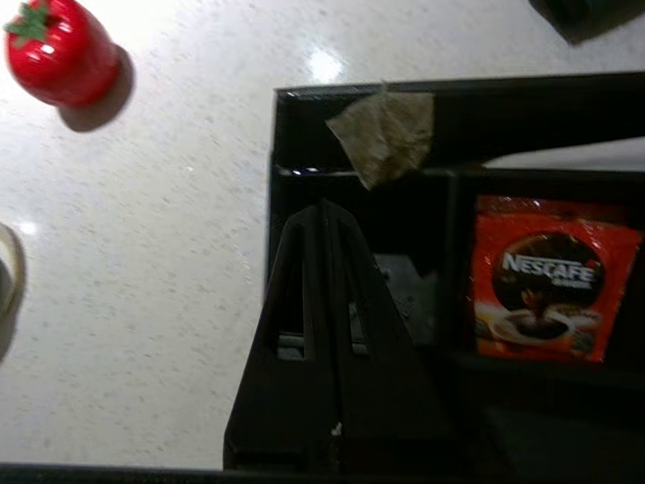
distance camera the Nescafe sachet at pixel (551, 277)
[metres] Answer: ~0.198 m.
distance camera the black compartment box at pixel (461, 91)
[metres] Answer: ~0.183 m.
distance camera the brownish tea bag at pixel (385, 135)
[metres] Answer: ~0.184 m.
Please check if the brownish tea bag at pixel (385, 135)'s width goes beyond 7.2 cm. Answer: Nope.
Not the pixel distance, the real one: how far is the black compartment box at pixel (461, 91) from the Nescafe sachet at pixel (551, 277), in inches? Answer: ~3.6 in.
